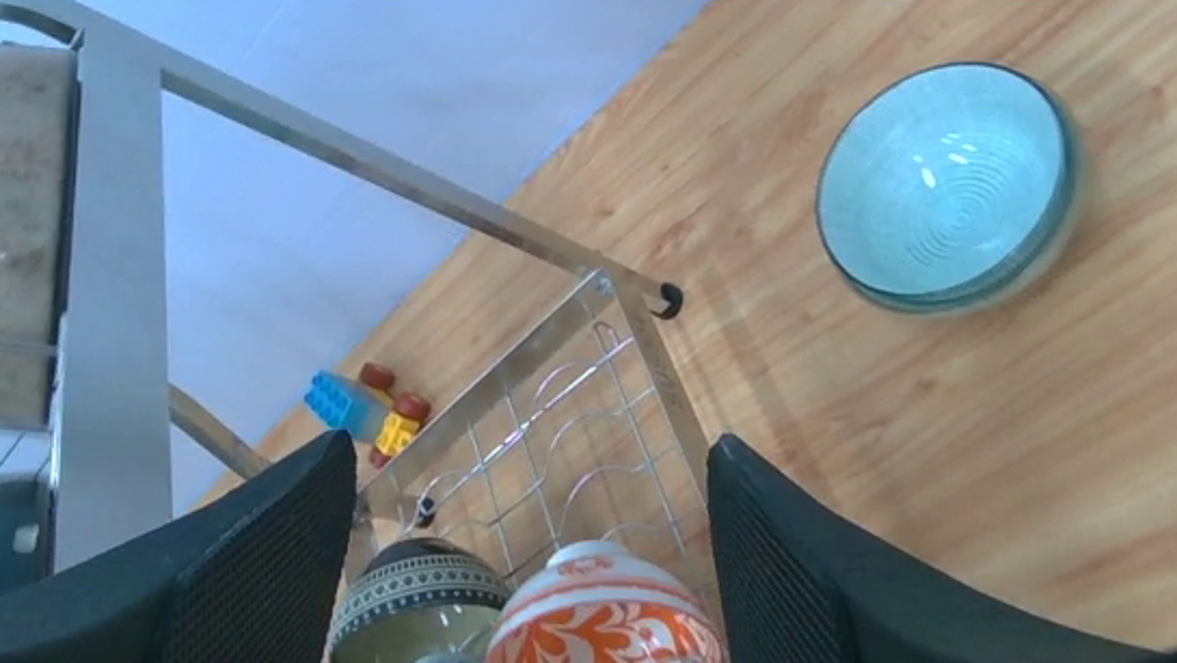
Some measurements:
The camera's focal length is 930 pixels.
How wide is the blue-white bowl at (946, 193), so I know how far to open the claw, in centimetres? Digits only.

11.5

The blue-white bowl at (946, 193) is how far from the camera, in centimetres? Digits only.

41.6

